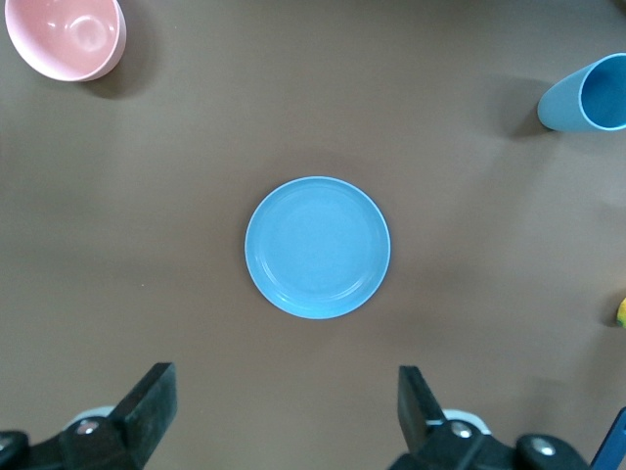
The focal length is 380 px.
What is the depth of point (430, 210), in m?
0.527
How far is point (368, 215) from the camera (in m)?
0.522
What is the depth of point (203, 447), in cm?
60.5
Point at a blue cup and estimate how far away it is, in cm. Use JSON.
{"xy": [603, 95], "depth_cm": 45.5}
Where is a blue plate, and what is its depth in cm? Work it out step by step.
Position in the image: (318, 244)
Edges: (245, 247), (389, 247)
Apparent size = 389 - 245 = 144 px
Actual size: about 19.9 cm
Depth = focal length * actual size / apparent size = 380 * 19.9 / 144 = 52.5 cm
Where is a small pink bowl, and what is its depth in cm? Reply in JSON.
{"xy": [70, 39], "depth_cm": 48.7}
